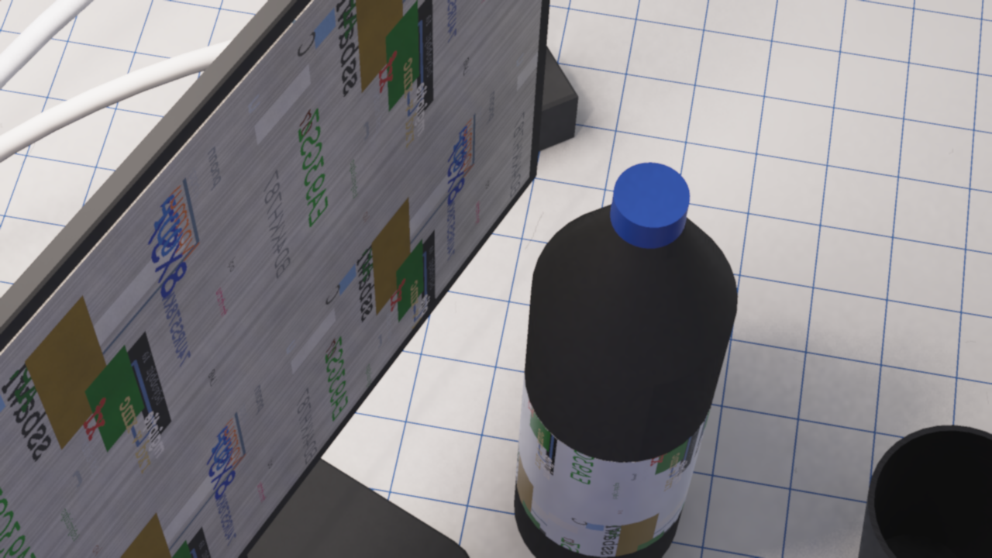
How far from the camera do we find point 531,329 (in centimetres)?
82.6

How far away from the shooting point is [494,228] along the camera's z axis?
38.35 inches

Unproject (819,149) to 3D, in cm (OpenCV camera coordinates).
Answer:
(19.1, -7.6, 113.1)

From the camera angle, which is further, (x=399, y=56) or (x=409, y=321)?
(x=409, y=321)

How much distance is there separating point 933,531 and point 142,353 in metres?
0.50

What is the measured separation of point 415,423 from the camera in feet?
3.40

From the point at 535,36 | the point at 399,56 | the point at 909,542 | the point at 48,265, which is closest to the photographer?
the point at 48,265

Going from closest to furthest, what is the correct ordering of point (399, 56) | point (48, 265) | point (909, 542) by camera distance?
point (48, 265)
point (399, 56)
point (909, 542)

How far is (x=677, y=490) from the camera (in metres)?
0.92

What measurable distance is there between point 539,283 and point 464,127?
0.09m

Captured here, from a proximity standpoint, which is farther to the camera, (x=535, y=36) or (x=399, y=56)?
(x=535, y=36)

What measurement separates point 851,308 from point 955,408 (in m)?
0.08

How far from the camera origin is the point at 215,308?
704 millimetres

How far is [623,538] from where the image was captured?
37.00 inches

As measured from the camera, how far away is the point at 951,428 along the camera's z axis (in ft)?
3.04

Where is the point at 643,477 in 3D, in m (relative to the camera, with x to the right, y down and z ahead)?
(0.067, 0.090, 0.877)

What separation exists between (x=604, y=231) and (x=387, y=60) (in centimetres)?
11.3

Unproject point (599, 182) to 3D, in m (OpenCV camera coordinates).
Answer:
(0.060, -0.056, 1.116)

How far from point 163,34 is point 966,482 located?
1.779ft

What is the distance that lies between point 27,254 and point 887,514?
19.47 inches

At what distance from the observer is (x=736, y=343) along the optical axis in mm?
1066

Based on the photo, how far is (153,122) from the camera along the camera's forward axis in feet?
3.71

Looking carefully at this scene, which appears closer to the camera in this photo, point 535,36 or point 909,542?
point 535,36
